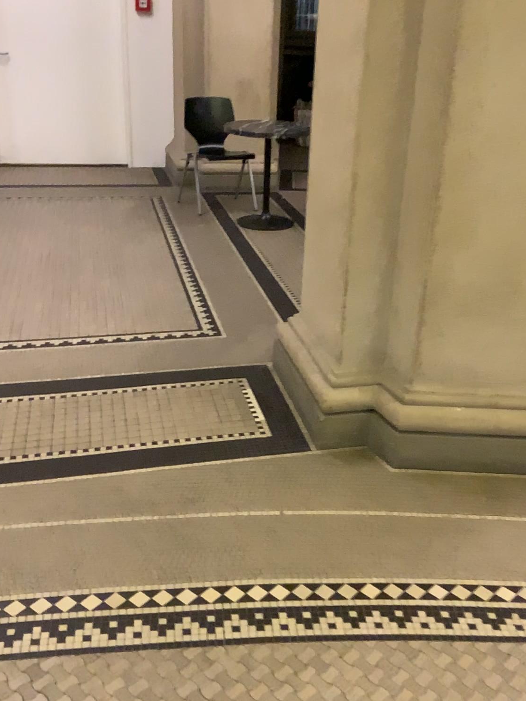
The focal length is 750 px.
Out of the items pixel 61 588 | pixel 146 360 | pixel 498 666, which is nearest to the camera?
pixel 498 666

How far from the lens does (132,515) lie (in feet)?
7.73

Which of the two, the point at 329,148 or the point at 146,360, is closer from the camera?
the point at 329,148

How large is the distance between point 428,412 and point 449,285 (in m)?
0.45

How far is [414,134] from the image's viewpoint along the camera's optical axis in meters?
2.38

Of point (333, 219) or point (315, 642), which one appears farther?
point (333, 219)

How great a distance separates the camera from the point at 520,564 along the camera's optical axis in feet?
7.21

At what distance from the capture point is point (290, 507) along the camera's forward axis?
95.4 inches

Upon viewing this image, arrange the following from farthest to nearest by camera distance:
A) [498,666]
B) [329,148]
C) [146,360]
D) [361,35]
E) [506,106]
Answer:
[146,360]
[329,148]
[361,35]
[506,106]
[498,666]

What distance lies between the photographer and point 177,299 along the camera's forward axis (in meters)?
4.02

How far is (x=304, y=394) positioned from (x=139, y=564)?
1033 millimetres

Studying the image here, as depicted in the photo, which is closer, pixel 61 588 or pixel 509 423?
pixel 61 588

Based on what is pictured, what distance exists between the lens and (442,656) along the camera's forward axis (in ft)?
6.23

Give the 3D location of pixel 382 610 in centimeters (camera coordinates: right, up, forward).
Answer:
(32, -68, 202)

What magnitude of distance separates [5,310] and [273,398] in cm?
160

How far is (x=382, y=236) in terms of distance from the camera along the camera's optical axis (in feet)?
8.42

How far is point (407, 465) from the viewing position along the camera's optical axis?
105 inches

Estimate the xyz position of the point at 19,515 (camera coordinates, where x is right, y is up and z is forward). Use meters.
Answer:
(-0.74, -0.50, 2.34)

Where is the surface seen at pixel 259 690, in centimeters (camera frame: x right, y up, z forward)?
(-1, -79, 179)

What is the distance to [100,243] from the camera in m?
4.93

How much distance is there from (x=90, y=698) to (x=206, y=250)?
134 inches

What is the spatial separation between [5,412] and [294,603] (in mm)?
1432

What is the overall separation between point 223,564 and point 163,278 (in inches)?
95.9
